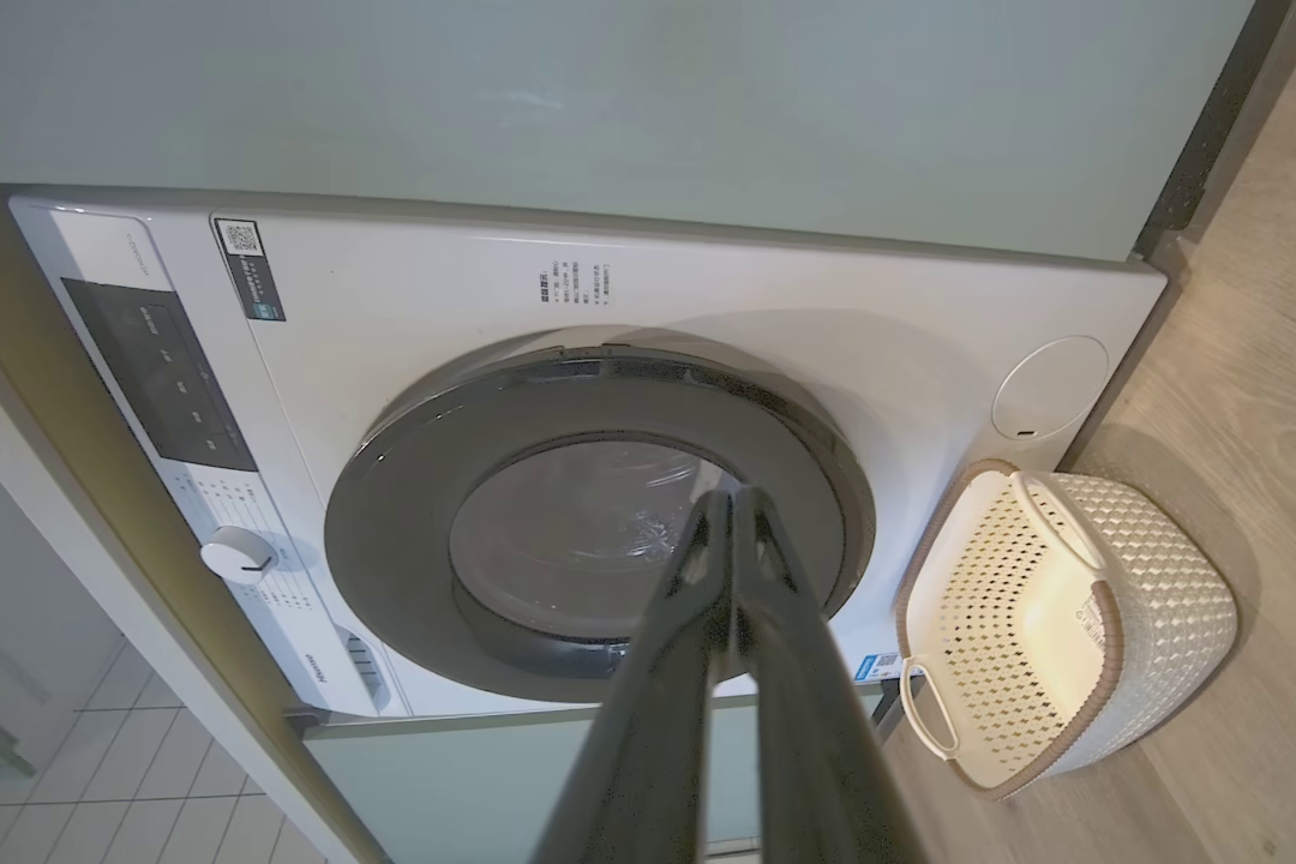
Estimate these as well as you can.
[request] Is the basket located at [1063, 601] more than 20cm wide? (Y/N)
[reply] Y
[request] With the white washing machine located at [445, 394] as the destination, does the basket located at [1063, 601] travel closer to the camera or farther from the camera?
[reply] closer
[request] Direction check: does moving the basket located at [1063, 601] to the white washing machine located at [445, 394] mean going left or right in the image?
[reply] left
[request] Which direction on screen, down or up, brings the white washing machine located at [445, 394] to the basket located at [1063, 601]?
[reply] down
